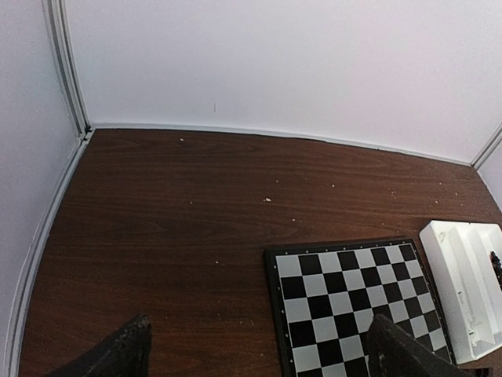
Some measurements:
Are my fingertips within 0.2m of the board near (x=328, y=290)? No
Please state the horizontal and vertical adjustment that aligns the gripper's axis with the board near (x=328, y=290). 0.093m right; 0.171m down
